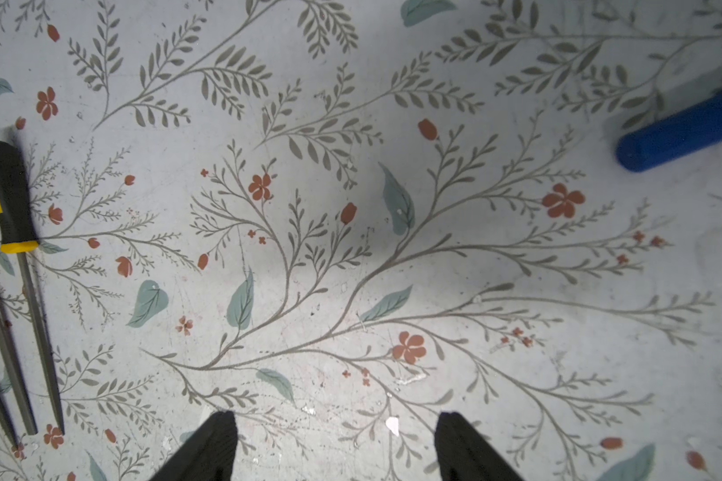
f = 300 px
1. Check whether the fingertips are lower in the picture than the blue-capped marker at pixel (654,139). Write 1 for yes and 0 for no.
1.
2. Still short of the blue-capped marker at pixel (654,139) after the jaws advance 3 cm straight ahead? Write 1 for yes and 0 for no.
1
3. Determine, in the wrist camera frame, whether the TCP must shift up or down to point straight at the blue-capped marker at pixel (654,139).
Up.
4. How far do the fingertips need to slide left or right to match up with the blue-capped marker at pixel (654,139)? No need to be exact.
12 cm to the right.
